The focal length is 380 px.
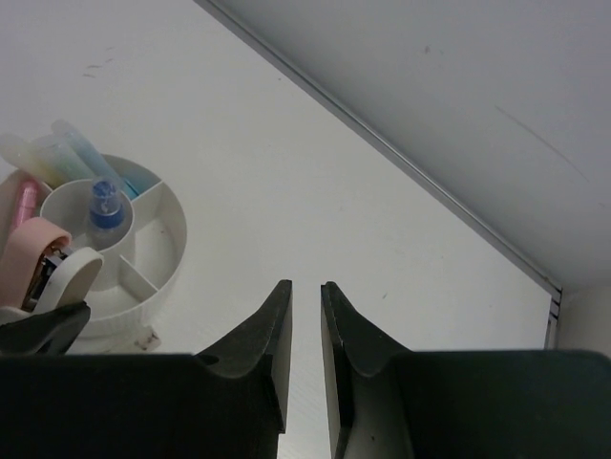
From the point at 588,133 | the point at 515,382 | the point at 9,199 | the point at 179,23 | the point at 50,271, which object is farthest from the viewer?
the point at 179,23

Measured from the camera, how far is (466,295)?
559 mm

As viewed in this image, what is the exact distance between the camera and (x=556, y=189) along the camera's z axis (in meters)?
0.588

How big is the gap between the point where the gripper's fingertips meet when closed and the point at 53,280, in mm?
118

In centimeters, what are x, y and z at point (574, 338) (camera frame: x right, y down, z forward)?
(44.5, 17.7, 63.2)

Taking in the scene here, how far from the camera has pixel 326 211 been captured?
0.518 meters

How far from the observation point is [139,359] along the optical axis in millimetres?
33

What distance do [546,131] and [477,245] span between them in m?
0.196

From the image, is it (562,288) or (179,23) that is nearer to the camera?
(179,23)

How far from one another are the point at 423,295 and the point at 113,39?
547mm

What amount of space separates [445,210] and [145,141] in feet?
1.508

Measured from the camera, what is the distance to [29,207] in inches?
11.88

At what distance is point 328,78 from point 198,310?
45.4 cm

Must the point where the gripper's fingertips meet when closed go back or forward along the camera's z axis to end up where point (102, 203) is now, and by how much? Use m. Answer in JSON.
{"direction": "forward", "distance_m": 0.104}

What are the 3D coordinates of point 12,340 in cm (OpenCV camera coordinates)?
(-11.1, 3.9, 13.8)

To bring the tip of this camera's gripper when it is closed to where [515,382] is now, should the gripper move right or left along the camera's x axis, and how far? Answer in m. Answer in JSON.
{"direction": "right", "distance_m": 0.020}

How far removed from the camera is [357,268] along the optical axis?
500 millimetres

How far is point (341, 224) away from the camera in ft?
1.705

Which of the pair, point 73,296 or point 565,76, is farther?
point 565,76

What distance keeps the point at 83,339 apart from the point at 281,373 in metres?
0.333

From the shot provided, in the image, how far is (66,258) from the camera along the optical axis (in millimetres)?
178

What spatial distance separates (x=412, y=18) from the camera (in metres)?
0.522

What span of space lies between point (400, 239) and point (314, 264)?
15.1 centimetres

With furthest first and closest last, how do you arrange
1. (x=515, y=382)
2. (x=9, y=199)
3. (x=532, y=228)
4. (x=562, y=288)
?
(x=562, y=288)
(x=532, y=228)
(x=9, y=199)
(x=515, y=382)

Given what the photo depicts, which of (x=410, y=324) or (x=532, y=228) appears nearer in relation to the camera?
(x=410, y=324)

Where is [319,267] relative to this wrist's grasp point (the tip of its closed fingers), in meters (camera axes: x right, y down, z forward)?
(0.011, 0.020, 0.328)

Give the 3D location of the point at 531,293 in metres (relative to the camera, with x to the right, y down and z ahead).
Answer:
(0.366, 0.098, 0.623)
